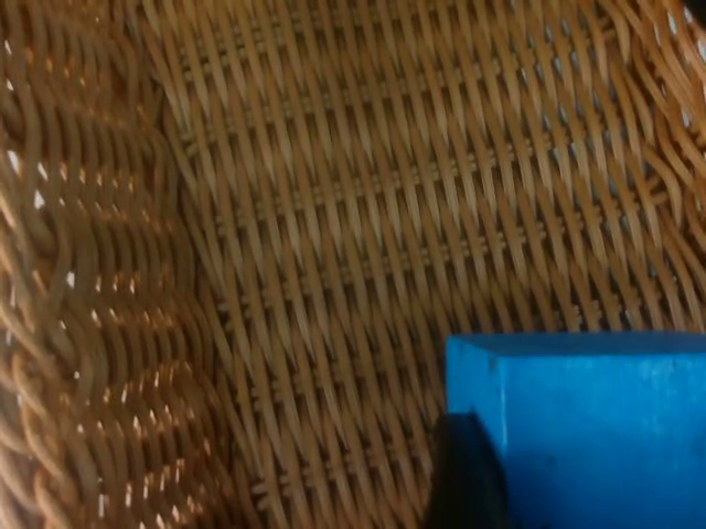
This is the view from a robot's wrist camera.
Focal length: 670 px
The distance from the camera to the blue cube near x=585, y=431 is 10 cm.
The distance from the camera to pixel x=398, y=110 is 19 cm.
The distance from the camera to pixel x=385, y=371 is 18 cm.
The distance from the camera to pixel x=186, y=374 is 17 cm.
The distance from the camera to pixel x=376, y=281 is 18 cm.
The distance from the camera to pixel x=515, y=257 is 18 cm.
